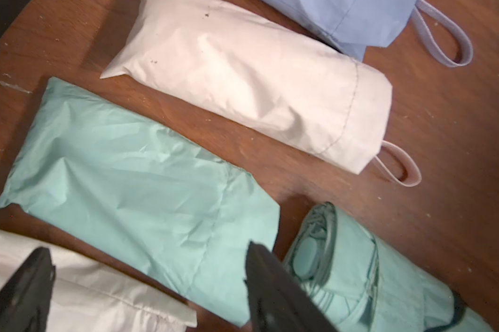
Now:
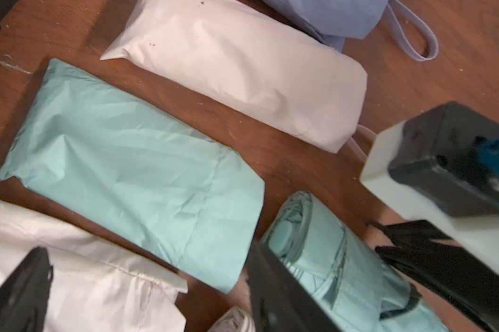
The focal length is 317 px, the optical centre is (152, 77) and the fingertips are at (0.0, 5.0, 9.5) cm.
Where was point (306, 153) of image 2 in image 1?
[325, 172]
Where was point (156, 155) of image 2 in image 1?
[160, 180]
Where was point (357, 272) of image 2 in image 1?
[394, 288]
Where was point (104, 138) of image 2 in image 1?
[105, 161]
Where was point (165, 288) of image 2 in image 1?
[172, 322]
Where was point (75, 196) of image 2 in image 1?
[78, 222]
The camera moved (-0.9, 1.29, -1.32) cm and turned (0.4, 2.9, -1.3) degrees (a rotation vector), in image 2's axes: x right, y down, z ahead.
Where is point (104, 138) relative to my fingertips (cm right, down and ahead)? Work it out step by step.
In image 1: (105, 161)
Lens distortion: small
Corrected for the turn = (105, 161) rotated by (-0.4, -2.9, 1.3) degrees = (86, 163)
Parallax in y = 163 − 138 = 25 px
Pixels from centre = 163 − 77 = 86 px
Depth = (focal length × move down − pixels from centre × move ahead) ÷ parallax = (317 × 1.29 − 86 × (-1.32)) ÷ 25 = (408.93 − (-113.52)) ÷ 25 = 522.45 ÷ 25 = 20.9 cm
Right of the camera ≈ -3.2 cm
Down from the camera ≈ 3.8 cm
From the fingertips = (right, down, depth) − fingertips = (-3.2, 3.8, 20.9) − (0.0, 5.0, 9.5) = (-3.2, -1.2, 11.4) cm
If I closed now, would that point be between the fingertips? no
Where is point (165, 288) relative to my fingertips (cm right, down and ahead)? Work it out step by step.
In image 1: (172, 322)
Lens distortion: small
Corrected for the turn = (172, 322) rotated by (-0.4, -2.9, 1.3) degrees = (150, 325)
Parallax in y = 325 − 288 = 37 px
Pixels from centre = 325 − 77 = 248 px
Depth = (focal length × move down − pixels from centre × move ahead) ÷ parallax = (317 × 1.29 − 248 × (-1.32)) ÷ 37 = (408.93 − (-327.36)) ÷ 37 = 736.29 ÷ 37 = 19.9 cm
Right of the camera ≈ 0.9 cm
Down from the camera ≈ 12.4 cm
From the fingertips = (right, down, depth) − fingertips = (0.9, 12.4, 19.9) − (0.0, 5.0, 9.5) = (0.9, 7.4, 10.4) cm
If I closed now, would that point be between the fingertips? no
